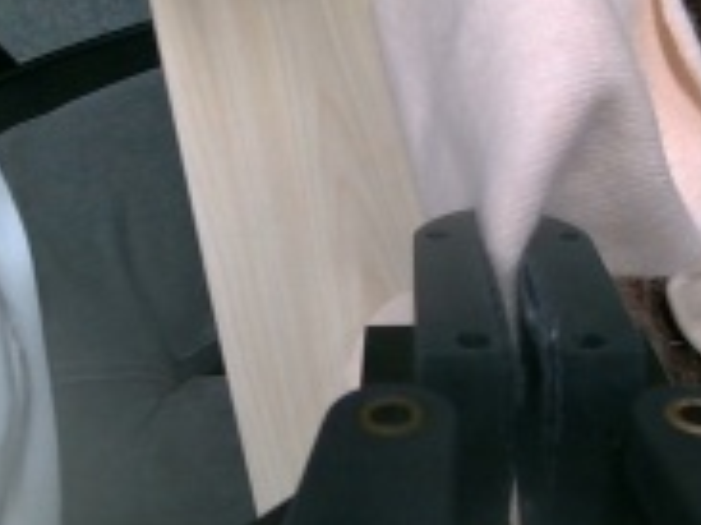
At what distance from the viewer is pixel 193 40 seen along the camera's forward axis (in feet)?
1.302

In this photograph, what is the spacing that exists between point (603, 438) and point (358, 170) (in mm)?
291

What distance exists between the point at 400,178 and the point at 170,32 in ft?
0.450

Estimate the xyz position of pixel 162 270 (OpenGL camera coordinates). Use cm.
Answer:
(-10.5, -0.4, -48.2)

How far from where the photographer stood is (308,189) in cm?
36.8

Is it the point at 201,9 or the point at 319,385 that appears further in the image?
the point at 201,9

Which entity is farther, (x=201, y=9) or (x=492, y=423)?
(x=201, y=9)

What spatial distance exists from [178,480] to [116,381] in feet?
0.221

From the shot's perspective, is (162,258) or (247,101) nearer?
(247,101)

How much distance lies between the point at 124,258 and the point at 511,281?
1.329 feet

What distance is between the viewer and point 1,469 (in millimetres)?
421

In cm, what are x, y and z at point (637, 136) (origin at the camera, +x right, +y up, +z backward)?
(3.8, 1.7, -10.6)

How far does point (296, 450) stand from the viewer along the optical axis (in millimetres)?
349

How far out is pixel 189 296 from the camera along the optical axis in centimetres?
48.7

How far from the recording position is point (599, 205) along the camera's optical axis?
0.391 feet

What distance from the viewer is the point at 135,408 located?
470 millimetres

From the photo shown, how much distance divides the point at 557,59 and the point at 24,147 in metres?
0.467

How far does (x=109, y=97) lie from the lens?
0.517 meters

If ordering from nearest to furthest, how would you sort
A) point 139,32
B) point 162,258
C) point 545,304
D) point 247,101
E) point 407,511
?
point 407,511 < point 545,304 < point 247,101 < point 162,258 < point 139,32

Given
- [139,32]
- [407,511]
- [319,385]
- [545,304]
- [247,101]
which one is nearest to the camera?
[407,511]

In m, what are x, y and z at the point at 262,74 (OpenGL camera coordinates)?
(-0.040, 0.086, -0.383)

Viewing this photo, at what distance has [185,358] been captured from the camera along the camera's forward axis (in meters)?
0.498

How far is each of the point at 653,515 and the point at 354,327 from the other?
28.8 centimetres
